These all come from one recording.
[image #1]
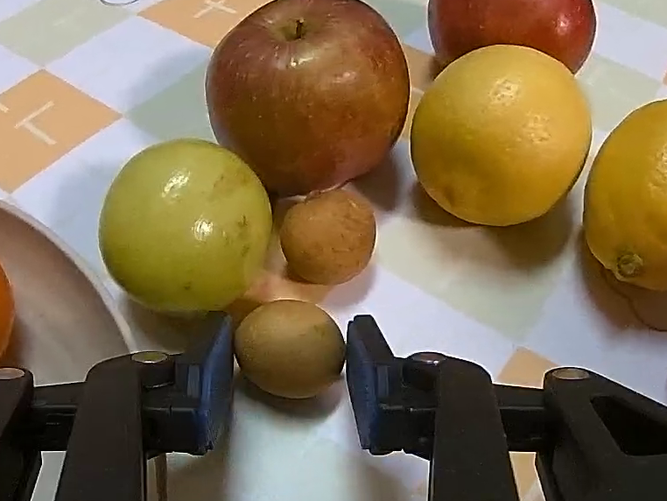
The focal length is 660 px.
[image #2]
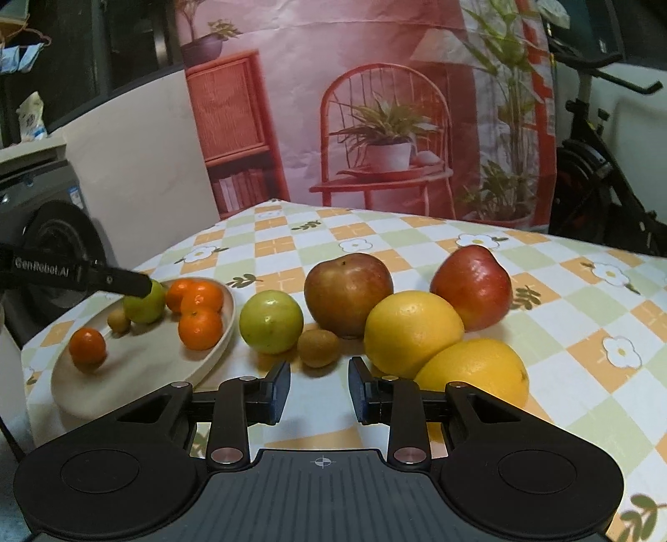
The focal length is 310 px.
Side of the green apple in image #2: left.
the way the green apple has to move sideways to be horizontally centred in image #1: right.
